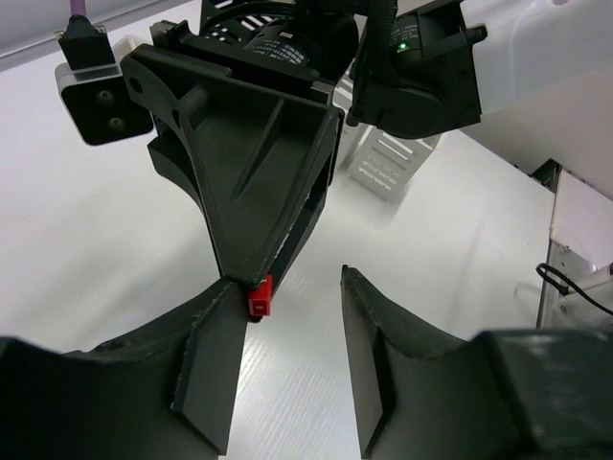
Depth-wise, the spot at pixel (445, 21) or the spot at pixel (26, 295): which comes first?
The spot at pixel (445, 21)
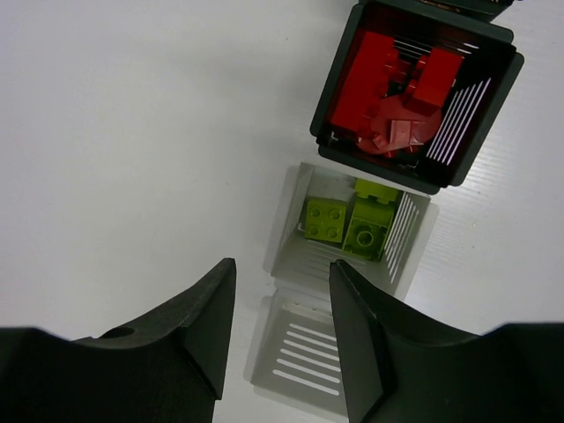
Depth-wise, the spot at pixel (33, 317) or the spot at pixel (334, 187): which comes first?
The spot at pixel (334, 187)
